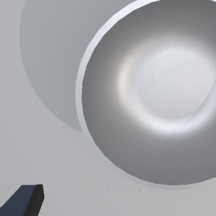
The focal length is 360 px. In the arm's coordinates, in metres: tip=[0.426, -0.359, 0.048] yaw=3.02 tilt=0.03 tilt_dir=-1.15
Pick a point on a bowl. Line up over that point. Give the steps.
Bowl: pixel (180, 89)
Going straight down, the gripper lands at: (155, 96)
Offset right in the image ~ 0.014 m
Offset up in the image ~ 0.005 m
Image right, in the arm's axes = (cos(yaw), sin(yaw)) = (cos(3.02), sin(3.02)) = (-0.993, 0.121)
Image up, in the arm's axes = (-sin(yaw), cos(yaw)) = (-0.121, -0.993)
Move = offset right * image right + offset up * image up = 0.014 * (-0.993, 0.121) + 0.005 * (-0.121, -0.993) = (-0.015, -0.003) m
Target = tip + move = (0.426, -0.359) + (-0.015, -0.003) = (0.411, -0.362) m
Length of the move = sqrt((-0.015)**2 + (-0.003)**2) = 0.015 m
Already lined up (within 0.02 m)? 0.015 < 0.02, so yes
